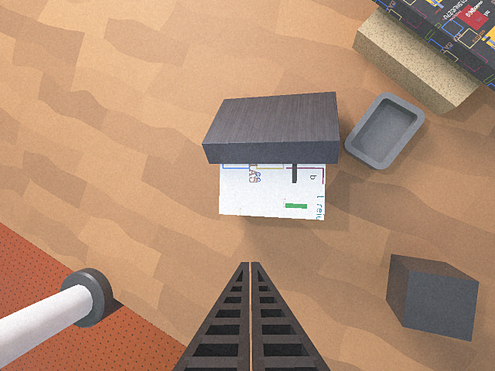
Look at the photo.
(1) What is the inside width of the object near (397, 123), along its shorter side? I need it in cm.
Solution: 4.2
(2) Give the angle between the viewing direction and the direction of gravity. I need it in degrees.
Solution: 15
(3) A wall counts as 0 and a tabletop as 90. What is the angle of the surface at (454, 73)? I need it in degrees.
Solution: 90
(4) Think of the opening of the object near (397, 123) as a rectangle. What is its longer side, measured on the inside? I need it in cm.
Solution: 6.4
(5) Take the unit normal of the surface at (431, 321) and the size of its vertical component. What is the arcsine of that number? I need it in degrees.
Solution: 90
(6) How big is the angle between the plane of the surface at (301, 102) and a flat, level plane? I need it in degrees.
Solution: 44
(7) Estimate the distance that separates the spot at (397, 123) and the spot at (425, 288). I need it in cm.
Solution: 17.7
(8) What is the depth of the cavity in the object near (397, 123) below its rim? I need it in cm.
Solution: 1.3
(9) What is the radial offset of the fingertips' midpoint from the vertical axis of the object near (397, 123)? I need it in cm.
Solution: 14.0
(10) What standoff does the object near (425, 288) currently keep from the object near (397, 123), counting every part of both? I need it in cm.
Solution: 10.1
